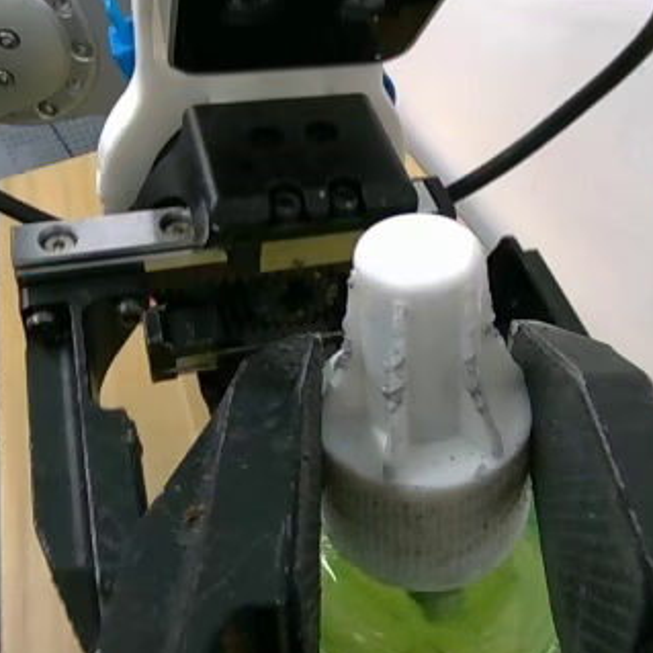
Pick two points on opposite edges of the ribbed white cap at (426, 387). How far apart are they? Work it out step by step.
Physical size ≈ 4.4 cm
Edges: (426, 215), (426, 590)
Size in the image = 590 - 215 = 375 px
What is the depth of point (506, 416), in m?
0.09
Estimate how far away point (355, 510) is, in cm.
8.9
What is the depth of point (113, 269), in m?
0.14
